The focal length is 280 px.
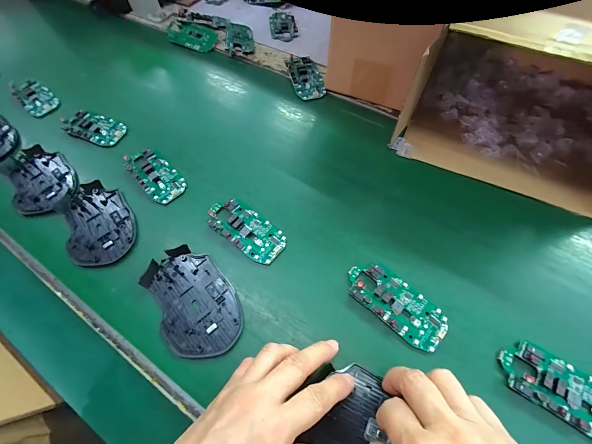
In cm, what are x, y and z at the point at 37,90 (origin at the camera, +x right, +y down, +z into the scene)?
(-39.1, -19.9, 43.0)

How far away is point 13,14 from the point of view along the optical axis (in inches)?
29.07

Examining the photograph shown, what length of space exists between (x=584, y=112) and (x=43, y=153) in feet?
2.376

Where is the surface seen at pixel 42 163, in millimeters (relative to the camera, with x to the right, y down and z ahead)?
(-331, -76, 371)

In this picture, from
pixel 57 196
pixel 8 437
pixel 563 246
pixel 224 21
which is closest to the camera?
pixel 8 437

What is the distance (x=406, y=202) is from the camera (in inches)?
12.96

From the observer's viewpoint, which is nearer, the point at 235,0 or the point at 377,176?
the point at 377,176

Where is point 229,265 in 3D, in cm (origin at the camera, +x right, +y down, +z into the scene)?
(-7.1, 4.7, 30.3)

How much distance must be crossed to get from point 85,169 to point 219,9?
0.383 metres

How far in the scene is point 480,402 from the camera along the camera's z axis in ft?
0.614

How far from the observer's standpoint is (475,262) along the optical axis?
11.50 inches

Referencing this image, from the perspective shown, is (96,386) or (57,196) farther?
(57,196)

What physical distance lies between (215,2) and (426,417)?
0.686 metres

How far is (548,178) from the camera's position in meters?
0.328

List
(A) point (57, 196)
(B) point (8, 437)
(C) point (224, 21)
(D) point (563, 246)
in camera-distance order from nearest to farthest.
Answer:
(B) point (8, 437)
(D) point (563, 246)
(A) point (57, 196)
(C) point (224, 21)

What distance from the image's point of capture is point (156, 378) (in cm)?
25.9

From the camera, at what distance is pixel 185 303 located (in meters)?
0.286

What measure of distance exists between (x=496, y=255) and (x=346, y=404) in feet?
0.686

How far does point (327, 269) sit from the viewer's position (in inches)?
11.62

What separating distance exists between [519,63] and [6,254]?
0.692m

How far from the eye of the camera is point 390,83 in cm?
36.7

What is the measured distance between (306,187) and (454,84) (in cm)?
26.1

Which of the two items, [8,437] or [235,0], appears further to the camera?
[235,0]
